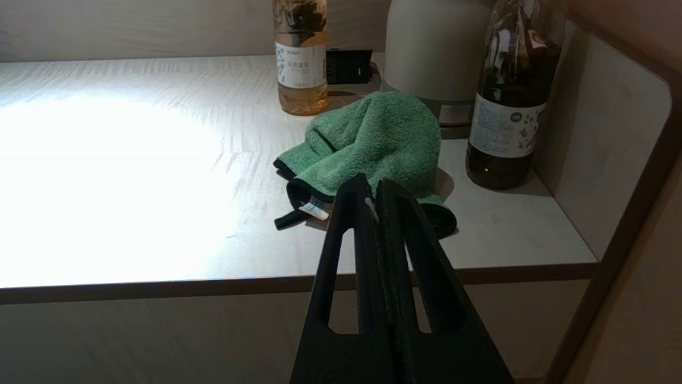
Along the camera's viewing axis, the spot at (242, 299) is 378 millimetres out.
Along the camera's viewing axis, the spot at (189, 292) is 373 millimetres out.
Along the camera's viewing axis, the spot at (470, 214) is 432 millimetres out.
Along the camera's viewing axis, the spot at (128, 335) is 394 millimetres out.
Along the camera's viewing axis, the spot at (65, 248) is 396 millimetres out.
